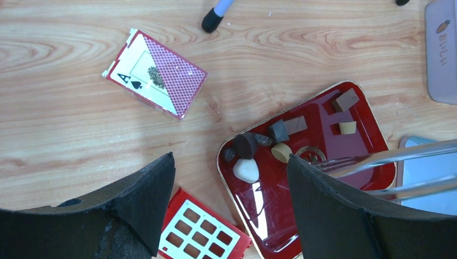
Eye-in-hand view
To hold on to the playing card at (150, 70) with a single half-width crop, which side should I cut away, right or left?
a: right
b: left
a: right
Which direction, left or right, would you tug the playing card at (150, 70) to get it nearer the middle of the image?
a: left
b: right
b: right
